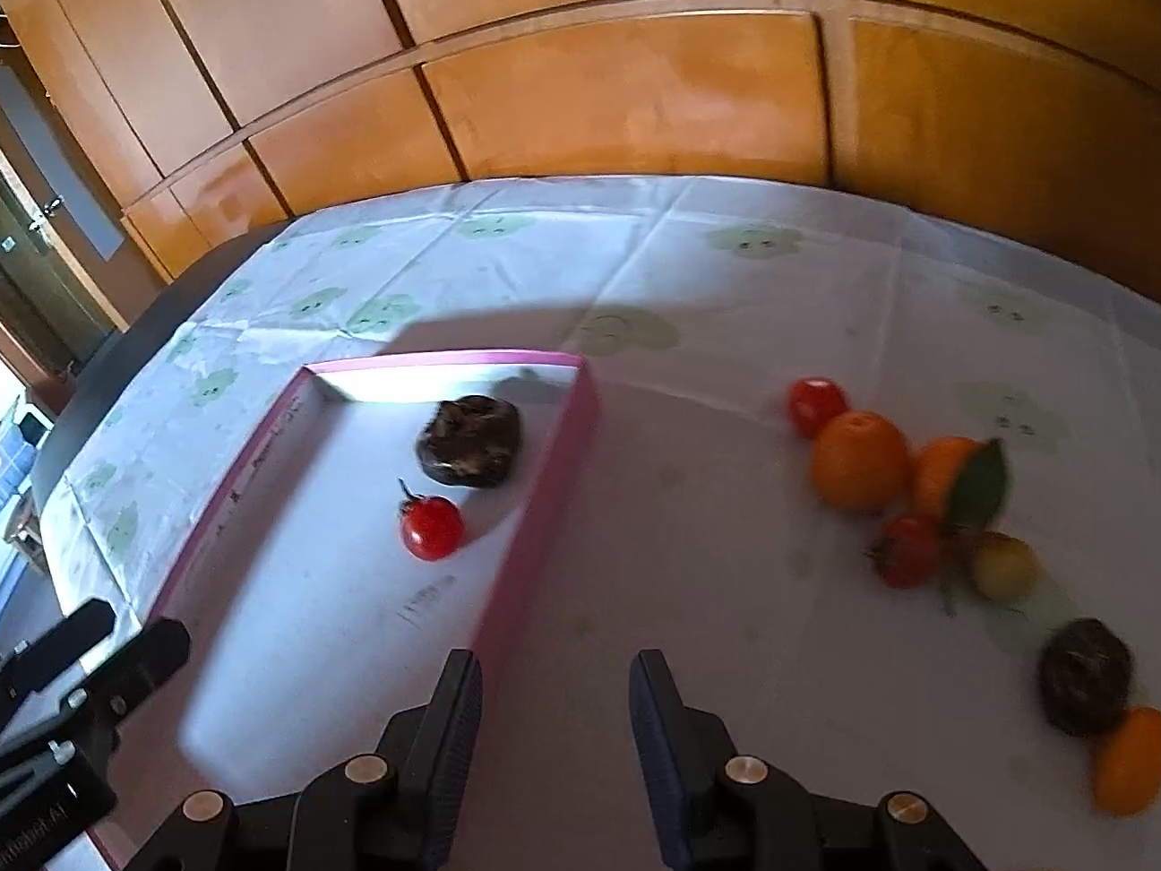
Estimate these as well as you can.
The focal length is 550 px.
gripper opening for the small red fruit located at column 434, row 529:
3 cm
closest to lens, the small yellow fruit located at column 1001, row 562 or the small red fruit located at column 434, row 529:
The small yellow fruit
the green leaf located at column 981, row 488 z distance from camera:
15 cm
